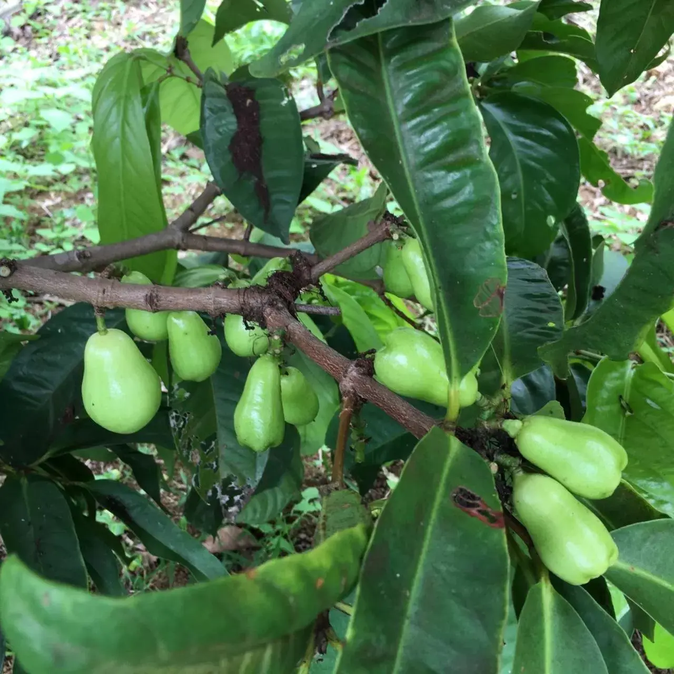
Which one's nearer, the green fruit at (571, 454) or the insect-damaged leaf at (255, 148)?
=> green fruit
How far should the jaws open to grab the insect-damaged leaf at (255, 148) in centimeters?
=> 6.5
What's the distance to the dark green leaf at (420, 170) from the camera position in centimeters?
=> 44.4
